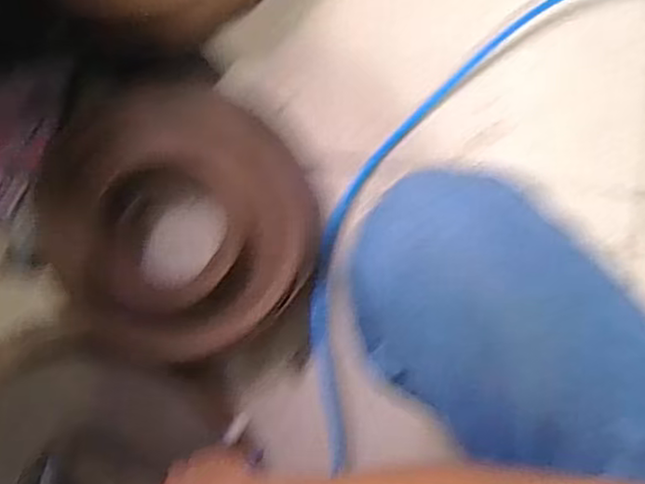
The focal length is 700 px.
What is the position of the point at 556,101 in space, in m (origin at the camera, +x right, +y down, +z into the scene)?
(0.248, -0.145, 0.787)

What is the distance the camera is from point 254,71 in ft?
2.524

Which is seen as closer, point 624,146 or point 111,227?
point 111,227

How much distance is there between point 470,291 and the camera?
0.394 metres

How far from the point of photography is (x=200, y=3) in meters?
0.690

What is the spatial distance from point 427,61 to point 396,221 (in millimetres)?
445

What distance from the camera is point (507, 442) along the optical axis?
0.414 metres

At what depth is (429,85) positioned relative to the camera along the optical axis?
0.800 metres

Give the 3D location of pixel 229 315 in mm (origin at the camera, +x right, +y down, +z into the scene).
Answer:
(-97, 77, 710)

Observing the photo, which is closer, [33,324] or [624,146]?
[33,324]

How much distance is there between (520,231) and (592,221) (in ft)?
1.444

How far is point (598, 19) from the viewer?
785mm

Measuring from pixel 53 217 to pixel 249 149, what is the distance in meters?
0.207

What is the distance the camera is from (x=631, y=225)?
0.786 metres

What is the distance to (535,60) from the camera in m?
0.785

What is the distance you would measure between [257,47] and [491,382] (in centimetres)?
49.8

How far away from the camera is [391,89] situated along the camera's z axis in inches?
31.38

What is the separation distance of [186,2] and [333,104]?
0.190m

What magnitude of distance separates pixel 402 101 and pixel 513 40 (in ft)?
0.431

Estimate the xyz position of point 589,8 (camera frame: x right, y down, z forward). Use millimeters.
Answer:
(279, -241, 789)
